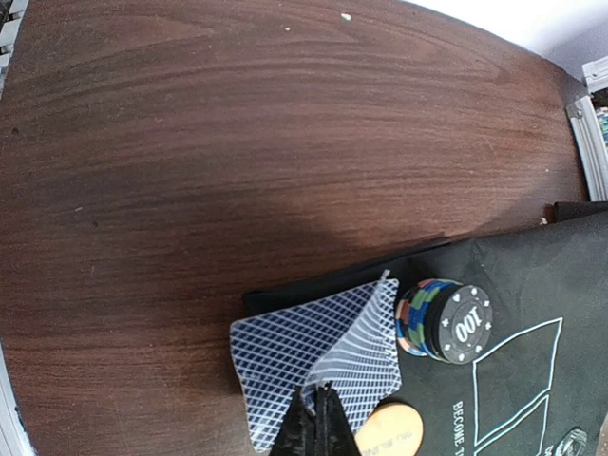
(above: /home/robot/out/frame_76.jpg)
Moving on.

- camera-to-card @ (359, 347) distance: 12.4 centimetres
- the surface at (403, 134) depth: 17.0 centimetres
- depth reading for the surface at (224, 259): 13.4 centimetres
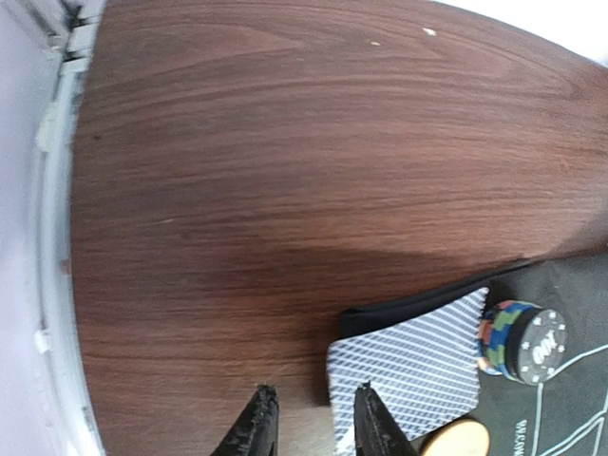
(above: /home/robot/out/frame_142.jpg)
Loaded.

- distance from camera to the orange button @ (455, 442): 13.5 centimetres
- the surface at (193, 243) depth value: 13.1 centimetres
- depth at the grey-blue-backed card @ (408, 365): 12.5 centimetres
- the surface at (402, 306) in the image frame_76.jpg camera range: 15.3 centimetres
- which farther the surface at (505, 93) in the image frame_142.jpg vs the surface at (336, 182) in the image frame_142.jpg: the surface at (505, 93) in the image frame_142.jpg
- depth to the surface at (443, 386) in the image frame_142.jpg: 13.1 centimetres
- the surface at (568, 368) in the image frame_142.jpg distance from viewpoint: 15.7 centimetres
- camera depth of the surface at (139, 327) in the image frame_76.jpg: 12.0 centimetres
